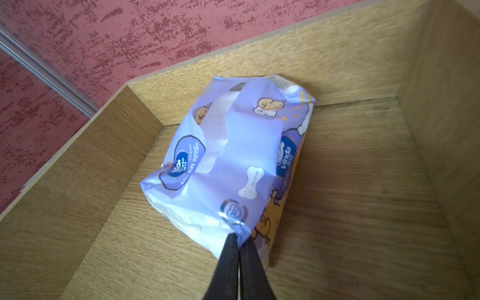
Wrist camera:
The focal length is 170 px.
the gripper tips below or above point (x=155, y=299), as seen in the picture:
above
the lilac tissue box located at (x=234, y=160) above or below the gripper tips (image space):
above
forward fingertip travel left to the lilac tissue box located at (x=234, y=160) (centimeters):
3
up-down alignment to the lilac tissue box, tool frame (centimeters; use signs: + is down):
-3
